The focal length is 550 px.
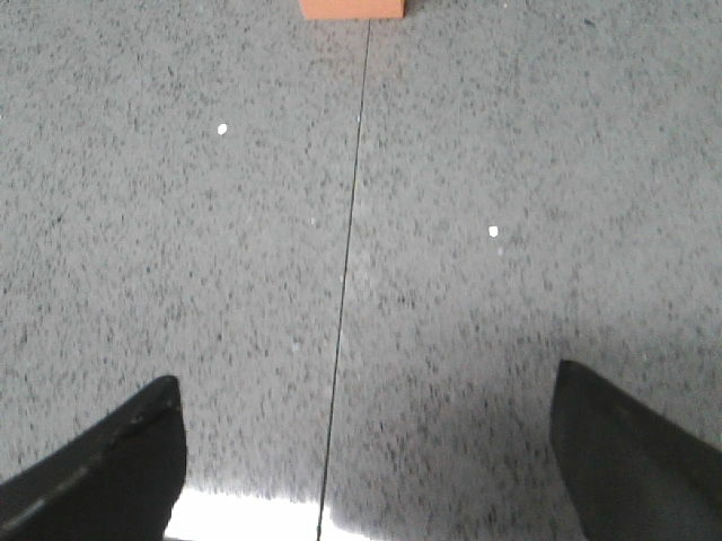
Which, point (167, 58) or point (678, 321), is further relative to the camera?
point (167, 58)

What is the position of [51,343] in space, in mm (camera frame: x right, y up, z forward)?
(-157, -44, 288)

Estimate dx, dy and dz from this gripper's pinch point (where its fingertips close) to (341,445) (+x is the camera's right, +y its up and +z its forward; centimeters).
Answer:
(-1.0, -5.4, 13.6)

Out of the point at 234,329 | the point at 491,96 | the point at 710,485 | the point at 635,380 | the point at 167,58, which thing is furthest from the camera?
the point at 167,58

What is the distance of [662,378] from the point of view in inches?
9.58

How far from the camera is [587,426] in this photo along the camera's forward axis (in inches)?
3.91

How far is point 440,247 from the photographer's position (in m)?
0.277

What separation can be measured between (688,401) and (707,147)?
0.126 metres

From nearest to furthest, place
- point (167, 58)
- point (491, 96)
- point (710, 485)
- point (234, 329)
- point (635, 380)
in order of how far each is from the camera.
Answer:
1. point (710, 485)
2. point (635, 380)
3. point (234, 329)
4. point (491, 96)
5. point (167, 58)

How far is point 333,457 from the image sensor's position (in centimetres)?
25.1

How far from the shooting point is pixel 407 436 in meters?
0.250

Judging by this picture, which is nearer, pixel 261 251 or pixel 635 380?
pixel 635 380

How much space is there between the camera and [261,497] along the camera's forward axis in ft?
0.821

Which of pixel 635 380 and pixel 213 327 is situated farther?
pixel 213 327

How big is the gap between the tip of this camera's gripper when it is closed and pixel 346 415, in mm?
146

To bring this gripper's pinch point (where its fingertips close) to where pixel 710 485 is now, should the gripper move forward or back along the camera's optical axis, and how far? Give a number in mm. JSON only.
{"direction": "back", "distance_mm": 47}

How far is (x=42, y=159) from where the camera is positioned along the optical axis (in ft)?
1.080

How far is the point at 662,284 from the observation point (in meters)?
0.257

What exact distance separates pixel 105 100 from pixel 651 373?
32.9 cm

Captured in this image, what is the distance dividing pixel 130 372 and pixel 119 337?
0.78 inches

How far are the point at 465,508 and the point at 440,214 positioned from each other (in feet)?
0.448

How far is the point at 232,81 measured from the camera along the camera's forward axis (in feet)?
1.080

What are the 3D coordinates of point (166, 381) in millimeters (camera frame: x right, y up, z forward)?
(-37, -24, 110)

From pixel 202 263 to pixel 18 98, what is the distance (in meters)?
0.173

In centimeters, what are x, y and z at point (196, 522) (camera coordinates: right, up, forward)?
(-7.2, -11.9, 25.1)

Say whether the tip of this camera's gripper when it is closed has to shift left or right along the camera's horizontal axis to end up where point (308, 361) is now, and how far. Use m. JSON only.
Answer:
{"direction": "left", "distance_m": 0.026}

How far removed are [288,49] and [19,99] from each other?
171mm
